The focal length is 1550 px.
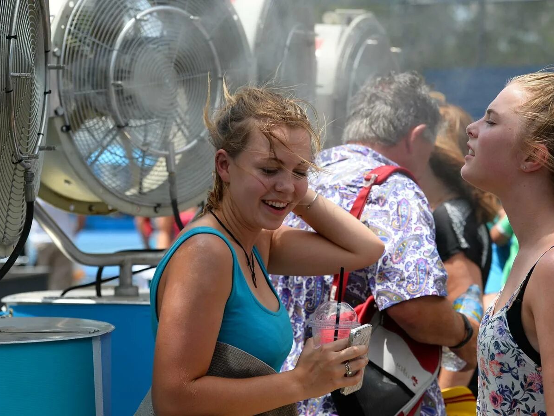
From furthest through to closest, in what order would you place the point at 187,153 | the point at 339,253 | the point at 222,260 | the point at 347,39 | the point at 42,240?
the point at 42,240, the point at 347,39, the point at 187,153, the point at 339,253, the point at 222,260

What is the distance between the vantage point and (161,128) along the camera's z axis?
207 inches

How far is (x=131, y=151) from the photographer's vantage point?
16.8 ft

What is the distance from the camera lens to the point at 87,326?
12.3 ft

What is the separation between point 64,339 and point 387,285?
1.37 m

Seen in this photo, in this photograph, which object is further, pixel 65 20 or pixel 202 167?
pixel 202 167

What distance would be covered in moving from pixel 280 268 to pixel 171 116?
1.39 meters

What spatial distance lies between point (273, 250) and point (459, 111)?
373cm

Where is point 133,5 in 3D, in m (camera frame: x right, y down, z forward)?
(-0.46, -0.65, 5.01)

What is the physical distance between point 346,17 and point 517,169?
4.74m

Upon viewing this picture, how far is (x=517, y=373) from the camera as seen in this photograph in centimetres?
310

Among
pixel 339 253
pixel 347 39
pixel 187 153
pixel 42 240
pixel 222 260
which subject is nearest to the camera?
pixel 222 260

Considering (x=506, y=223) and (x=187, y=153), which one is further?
(x=506, y=223)

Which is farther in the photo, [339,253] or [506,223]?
[506,223]

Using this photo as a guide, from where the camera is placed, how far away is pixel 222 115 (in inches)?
142

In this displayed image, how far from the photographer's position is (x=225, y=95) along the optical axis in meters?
3.64

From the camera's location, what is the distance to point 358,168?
4.78 m

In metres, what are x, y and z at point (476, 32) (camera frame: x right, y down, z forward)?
(2.50, -2.21, 19.44)

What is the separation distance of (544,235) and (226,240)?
2.17 ft

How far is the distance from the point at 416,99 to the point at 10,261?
2.43 metres

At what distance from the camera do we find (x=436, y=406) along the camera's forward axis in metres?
4.73

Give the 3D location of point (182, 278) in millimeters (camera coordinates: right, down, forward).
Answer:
(-187, 138, 3062)

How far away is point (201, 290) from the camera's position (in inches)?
120
